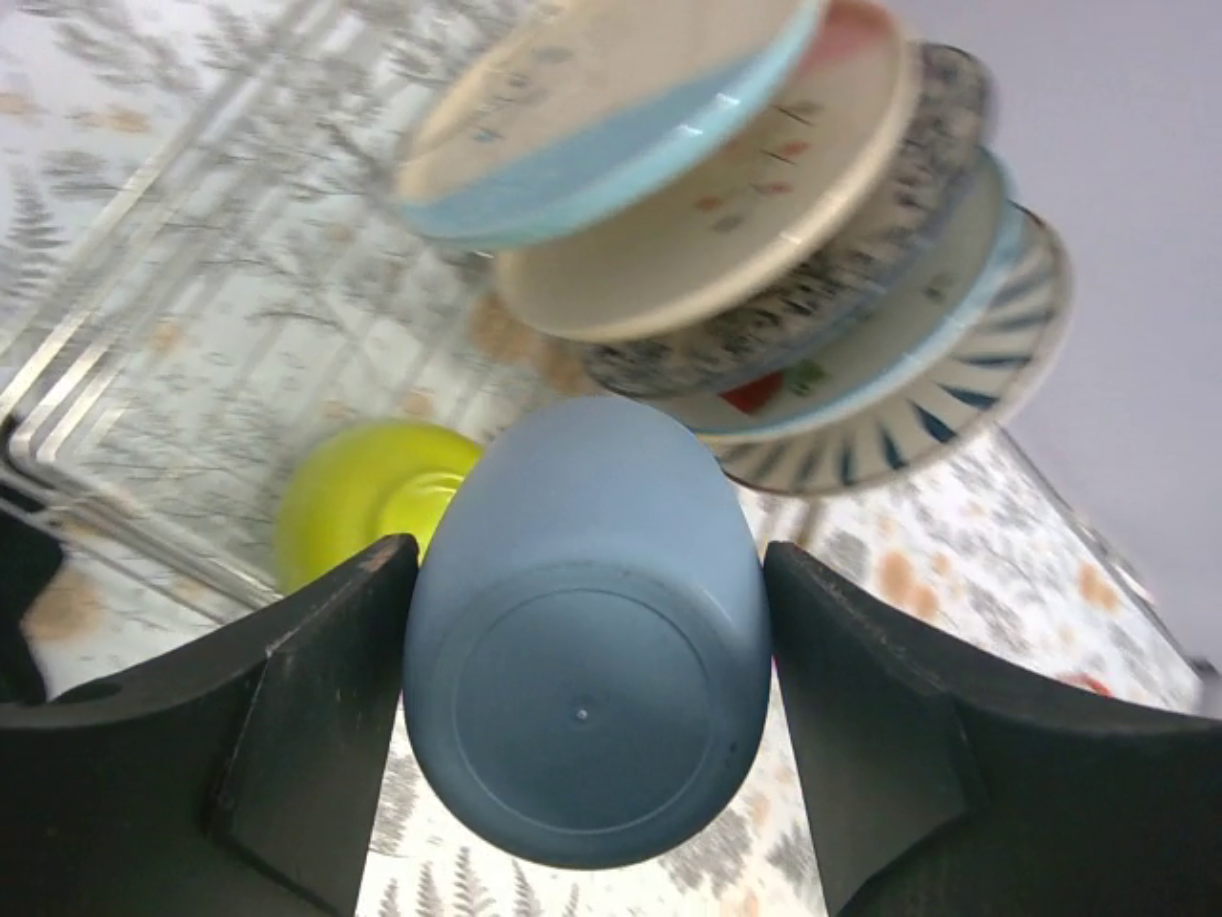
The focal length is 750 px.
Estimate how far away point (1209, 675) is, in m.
0.856
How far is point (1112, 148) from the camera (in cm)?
44.9
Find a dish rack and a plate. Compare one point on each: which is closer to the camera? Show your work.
Dish rack: at (249, 306), depth ~ 34.6 cm
Plate: at (783, 186), depth ~ 29.3 cm
Depths: 29.3 < 34.6
Closer to the camera: plate
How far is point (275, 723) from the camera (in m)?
0.085
